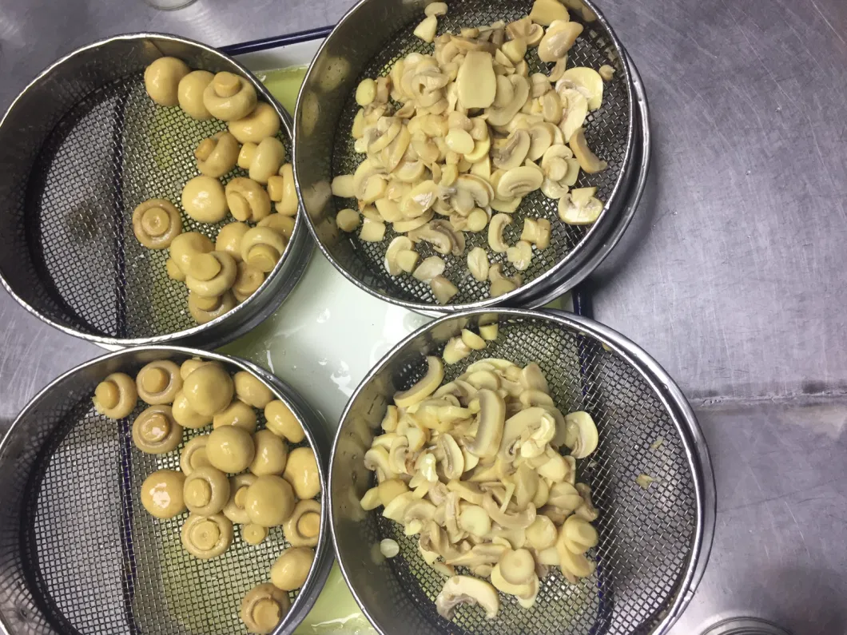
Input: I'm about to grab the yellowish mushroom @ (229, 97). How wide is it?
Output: 29 mm or so.
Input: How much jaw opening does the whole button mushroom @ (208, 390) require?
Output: About 29 mm across.
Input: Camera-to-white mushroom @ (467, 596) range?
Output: It's 452 mm away.
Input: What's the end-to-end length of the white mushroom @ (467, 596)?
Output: It's about 34 mm long.
